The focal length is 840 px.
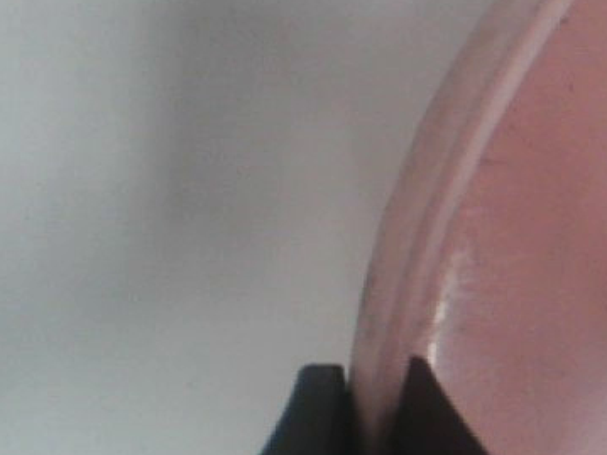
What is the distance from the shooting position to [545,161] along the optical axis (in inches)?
4.85

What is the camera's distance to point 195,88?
0.575ft

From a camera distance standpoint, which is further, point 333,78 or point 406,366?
point 333,78

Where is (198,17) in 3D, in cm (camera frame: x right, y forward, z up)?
(-2.1, 17.3, 4.3)

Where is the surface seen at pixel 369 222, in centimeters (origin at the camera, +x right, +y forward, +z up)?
(1.5, 19.7, 0.1)

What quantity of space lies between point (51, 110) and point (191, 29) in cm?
3.2

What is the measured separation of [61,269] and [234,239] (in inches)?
1.41

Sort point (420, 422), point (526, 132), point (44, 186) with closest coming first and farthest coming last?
1. point (420, 422)
2. point (526, 132)
3. point (44, 186)

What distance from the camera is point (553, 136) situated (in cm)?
12.2

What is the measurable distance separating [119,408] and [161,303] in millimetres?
24

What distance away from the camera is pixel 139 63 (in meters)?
0.17

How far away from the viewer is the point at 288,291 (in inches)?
7.57

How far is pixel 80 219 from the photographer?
17.1cm

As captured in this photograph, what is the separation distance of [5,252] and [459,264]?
9.1 cm

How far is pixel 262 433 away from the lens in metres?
0.20

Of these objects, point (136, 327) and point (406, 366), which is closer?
point (406, 366)

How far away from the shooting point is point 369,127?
19.3cm

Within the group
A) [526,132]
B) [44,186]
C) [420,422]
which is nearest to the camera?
[420,422]

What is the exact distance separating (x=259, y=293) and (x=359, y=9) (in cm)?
6.7

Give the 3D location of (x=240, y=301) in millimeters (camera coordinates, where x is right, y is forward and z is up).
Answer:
(-14, 188, -16)

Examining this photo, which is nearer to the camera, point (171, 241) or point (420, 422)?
point (420, 422)

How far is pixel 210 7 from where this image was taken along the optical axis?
0.568ft
